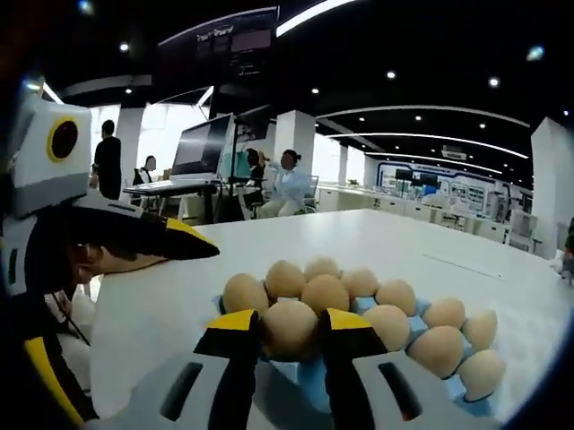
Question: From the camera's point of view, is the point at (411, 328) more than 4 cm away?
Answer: yes

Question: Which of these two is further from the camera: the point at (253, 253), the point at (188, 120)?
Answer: point at (188, 120)

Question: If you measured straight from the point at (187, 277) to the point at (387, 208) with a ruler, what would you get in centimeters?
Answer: 280.3

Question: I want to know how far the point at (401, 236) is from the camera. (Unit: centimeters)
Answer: 53.7

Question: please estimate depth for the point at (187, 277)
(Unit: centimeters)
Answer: 22.9

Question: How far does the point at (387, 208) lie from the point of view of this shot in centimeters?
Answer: 253.3

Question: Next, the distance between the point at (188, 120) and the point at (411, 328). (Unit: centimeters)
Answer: 497.1

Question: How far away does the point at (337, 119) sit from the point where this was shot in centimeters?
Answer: 479.7

